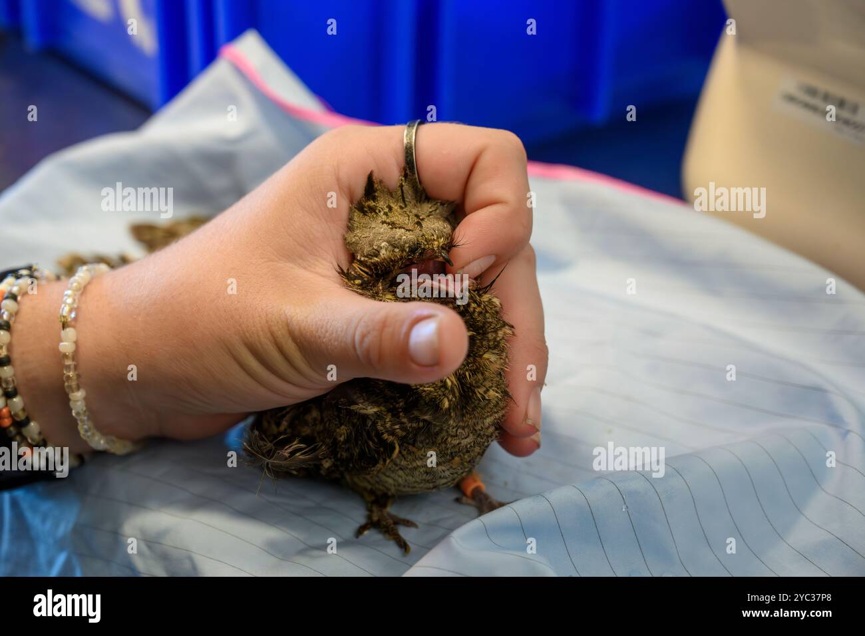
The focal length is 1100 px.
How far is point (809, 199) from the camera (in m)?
0.427
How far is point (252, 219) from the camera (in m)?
0.325
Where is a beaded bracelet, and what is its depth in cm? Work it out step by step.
Location: (72, 365)
Edges: (75, 272), (98, 450)
Apparent size = √((98 - 75)² + (450 - 272)²) = 179 px
True size ≈ 5.6 cm
Depth = focal length × true size / apparent size = 1100 × 5.6 / 179 = 34.4 cm
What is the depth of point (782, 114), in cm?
43.3
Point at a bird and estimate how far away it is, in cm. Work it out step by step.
Location: (386, 410)
Edges: (368, 529), (420, 184)
Apparent size = √((420 - 368)² + (529 - 184)²) = 349 px
True size ≈ 10.1 cm
Depth = focal length × true size / apparent size = 1100 × 10.1 / 349 = 31.8 cm
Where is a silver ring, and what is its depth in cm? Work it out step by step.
Location: (411, 150)
Edges: (410, 121), (418, 189)
Apparent size = √((418 - 410)² + (189 - 121)²) = 68 px
True size ≈ 2.1 cm
Depth = focal length × true size / apparent size = 1100 × 2.1 / 68 = 34.0 cm
